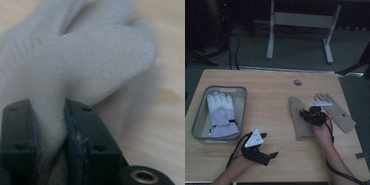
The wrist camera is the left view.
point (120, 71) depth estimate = 15.0 cm
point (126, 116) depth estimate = 15.8 cm
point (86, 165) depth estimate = 7.8 cm
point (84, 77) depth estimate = 14.5 cm
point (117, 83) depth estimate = 14.9 cm
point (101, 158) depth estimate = 7.8 cm
